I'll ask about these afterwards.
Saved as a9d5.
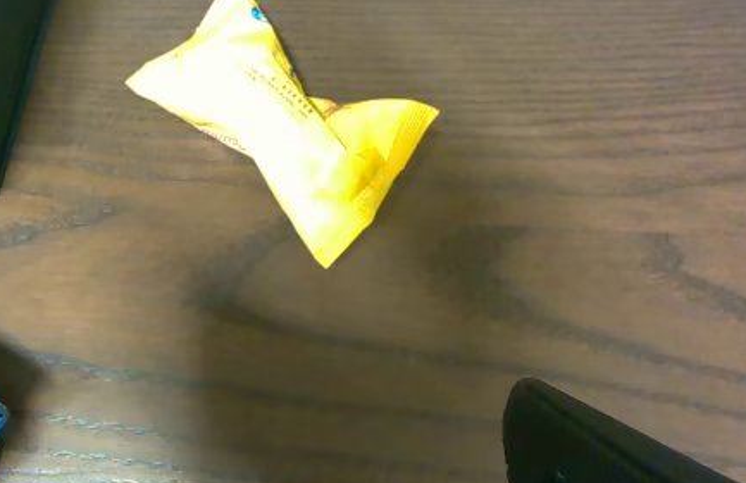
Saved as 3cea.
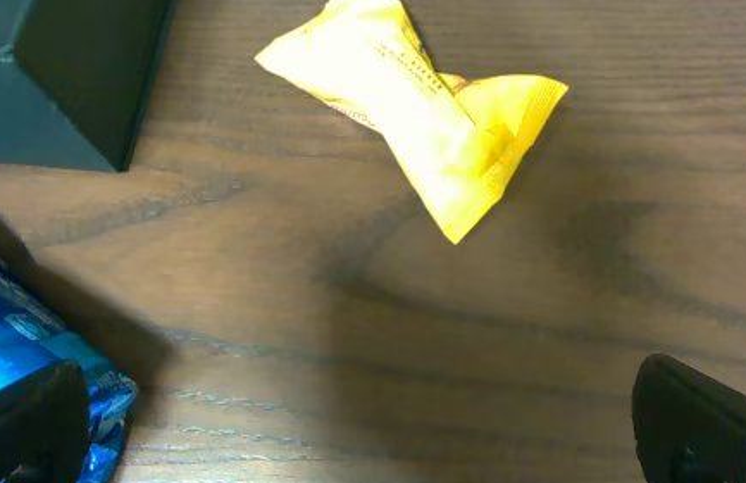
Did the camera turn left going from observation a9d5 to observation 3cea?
yes

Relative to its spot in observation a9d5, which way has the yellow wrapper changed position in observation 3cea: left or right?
right

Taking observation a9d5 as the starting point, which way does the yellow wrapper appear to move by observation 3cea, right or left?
right

